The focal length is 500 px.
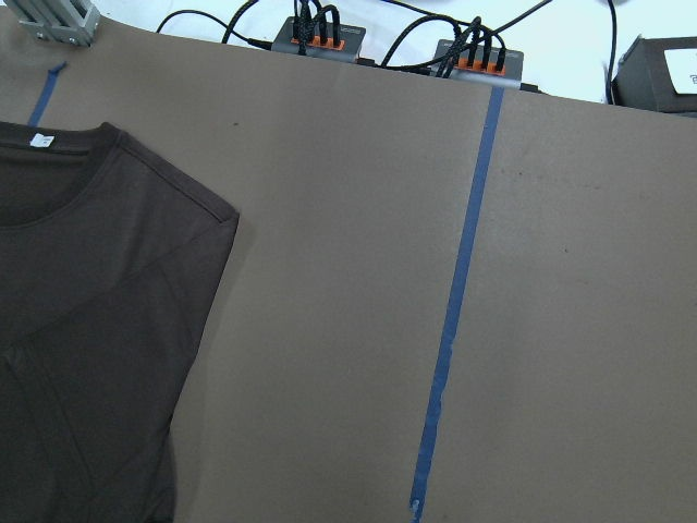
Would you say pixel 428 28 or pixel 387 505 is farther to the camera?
pixel 428 28

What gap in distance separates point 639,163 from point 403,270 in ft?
0.695

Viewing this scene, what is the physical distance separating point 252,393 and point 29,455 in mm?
172

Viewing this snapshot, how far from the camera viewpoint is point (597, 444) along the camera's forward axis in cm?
35.2

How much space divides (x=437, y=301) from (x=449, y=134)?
0.144 metres

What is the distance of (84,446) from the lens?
374mm

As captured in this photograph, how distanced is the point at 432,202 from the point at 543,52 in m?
0.276

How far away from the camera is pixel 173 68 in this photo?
0.464 m

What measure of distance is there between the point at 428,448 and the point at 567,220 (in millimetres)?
206

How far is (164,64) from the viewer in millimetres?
465

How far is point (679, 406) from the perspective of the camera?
356 millimetres

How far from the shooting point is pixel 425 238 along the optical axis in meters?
0.403

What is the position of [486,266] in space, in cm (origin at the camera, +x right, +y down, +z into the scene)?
(10.6, 0.5, 39.3)

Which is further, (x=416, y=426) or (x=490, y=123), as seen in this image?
(x=490, y=123)

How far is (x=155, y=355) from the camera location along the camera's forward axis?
0.390 m

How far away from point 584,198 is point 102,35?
1.501ft

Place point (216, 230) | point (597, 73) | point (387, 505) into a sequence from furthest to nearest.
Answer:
point (597, 73) > point (216, 230) > point (387, 505)

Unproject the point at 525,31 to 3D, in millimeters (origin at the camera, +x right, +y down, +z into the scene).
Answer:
(198, -258, 567)

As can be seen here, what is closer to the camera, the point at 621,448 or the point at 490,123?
the point at 621,448

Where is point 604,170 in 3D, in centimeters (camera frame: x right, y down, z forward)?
(20.7, -7.3, 40.9)

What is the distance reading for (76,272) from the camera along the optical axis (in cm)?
41.4

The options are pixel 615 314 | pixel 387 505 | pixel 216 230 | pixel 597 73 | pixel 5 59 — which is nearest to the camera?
pixel 387 505

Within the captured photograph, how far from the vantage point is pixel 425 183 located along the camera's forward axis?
416 mm
